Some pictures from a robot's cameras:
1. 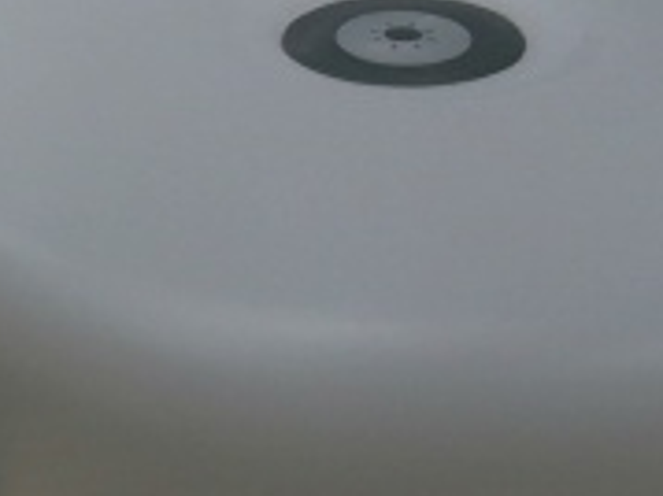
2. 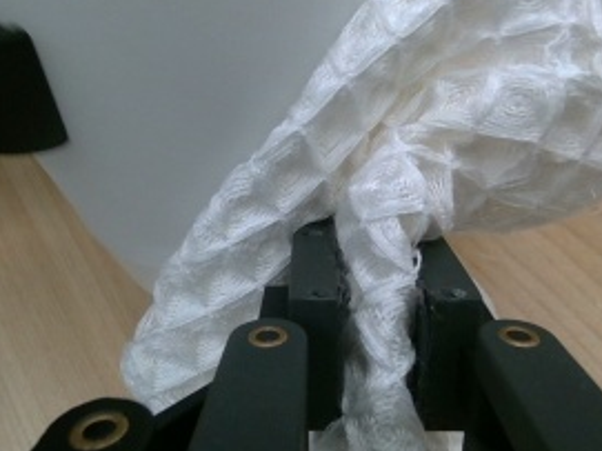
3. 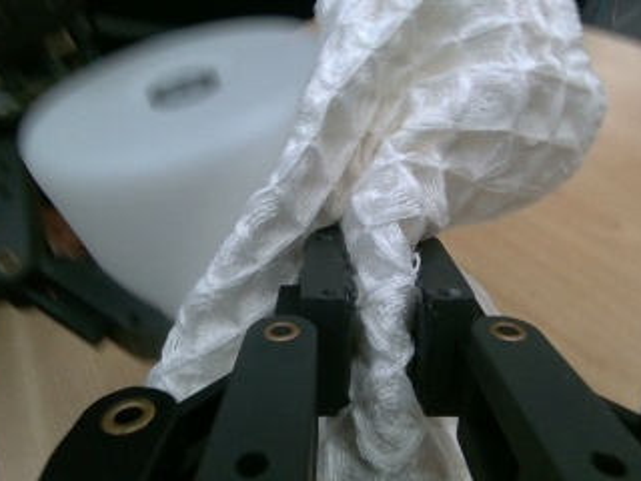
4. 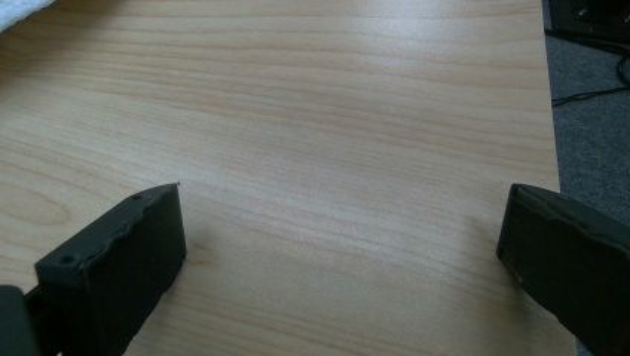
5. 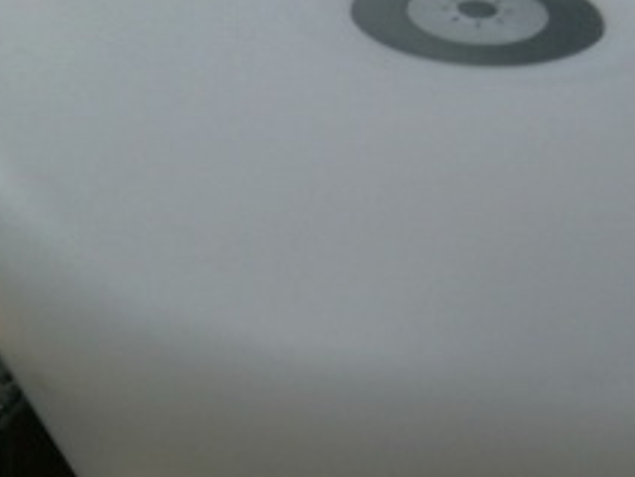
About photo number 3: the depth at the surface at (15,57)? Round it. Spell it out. Five inches
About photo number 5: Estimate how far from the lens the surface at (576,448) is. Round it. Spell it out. Two inches
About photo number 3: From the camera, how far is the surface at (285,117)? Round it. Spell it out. Four inches
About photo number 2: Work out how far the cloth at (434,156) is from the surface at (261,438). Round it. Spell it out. Two inches
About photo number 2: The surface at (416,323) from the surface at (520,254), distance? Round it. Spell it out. Four inches
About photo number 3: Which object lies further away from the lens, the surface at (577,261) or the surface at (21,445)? The surface at (577,261)
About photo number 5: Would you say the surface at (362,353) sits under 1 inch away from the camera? No
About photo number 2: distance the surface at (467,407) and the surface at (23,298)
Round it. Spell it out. Seven inches
